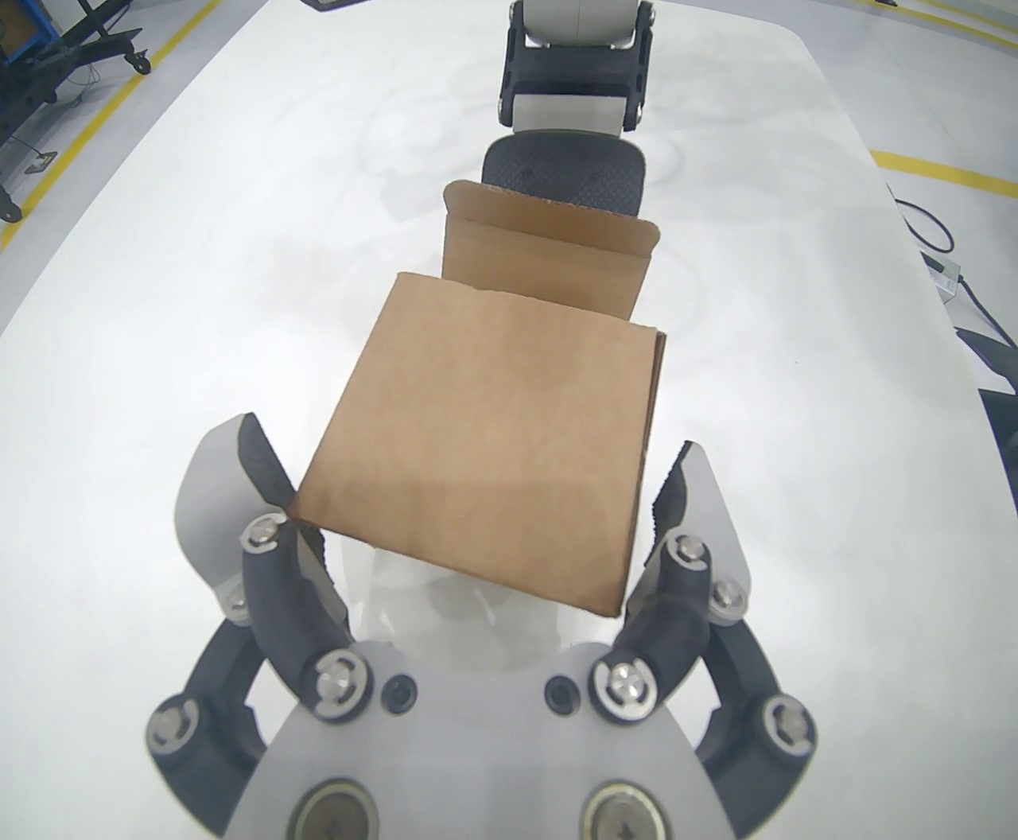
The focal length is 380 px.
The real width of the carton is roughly 0.083 m.
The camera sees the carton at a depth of 0.108 m.
